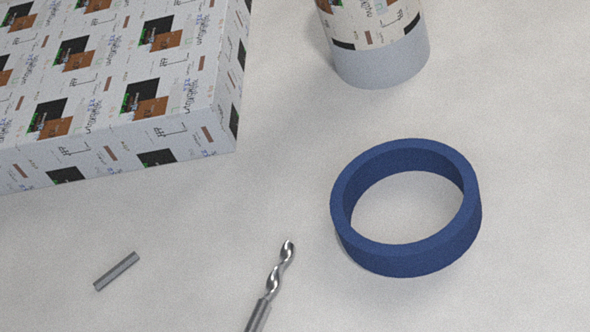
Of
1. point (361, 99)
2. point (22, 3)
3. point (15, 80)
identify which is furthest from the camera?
point (22, 3)

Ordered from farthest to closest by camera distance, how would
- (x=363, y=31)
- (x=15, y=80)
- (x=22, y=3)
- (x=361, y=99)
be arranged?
(x=22, y=3), (x=15, y=80), (x=361, y=99), (x=363, y=31)

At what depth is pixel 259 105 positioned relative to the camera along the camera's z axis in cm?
57.1

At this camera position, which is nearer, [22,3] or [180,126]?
[180,126]

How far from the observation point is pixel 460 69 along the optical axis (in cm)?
53.1

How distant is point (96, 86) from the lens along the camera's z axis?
0.566 metres

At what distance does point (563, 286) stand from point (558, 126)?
12.2 centimetres

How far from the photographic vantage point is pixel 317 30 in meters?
0.614

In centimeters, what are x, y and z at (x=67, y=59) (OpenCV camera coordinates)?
(-19.4, -9.1, 60.5)

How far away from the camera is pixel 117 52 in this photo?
59.0cm

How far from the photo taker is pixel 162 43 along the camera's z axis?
0.578m

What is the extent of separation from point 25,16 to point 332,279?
42.4cm

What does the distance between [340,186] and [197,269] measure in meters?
0.113

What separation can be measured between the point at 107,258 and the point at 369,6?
25.8 centimetres

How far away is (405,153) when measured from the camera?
468 mm

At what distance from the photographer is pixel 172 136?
0.533 m

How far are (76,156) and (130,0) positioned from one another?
16.8cm

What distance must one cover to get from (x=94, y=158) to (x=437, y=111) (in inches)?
10.43

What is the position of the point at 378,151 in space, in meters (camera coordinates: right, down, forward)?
(0.055, -0.010, 0.469)

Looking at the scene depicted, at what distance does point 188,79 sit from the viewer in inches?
21.13

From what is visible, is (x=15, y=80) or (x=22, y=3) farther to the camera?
(x=22, y=3)

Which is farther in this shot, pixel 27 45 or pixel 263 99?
pixel 27 45

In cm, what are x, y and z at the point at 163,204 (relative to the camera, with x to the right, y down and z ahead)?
(-9.8, 2.9, 52.9)
